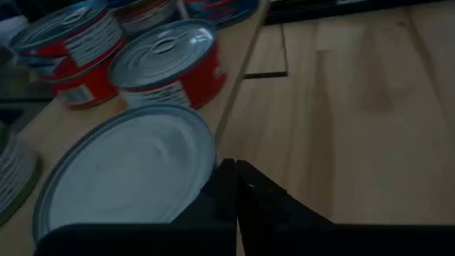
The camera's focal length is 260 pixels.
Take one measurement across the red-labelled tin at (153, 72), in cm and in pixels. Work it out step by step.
Physical size ≈ 7.8 cm
Opposite edges: (112, 82), (218, 57)
Apparent size = √((218 − 112)² + (82 − 57)²) = 109 px
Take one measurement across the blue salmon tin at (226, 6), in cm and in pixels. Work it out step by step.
Physical size ≈ 7.3 cm
Opposite edges: (185, 6), (257, 6)
Apparent size = 257 − 185 = 72 px
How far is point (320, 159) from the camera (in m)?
0.28
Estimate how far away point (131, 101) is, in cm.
17.9
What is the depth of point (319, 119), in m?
0.32
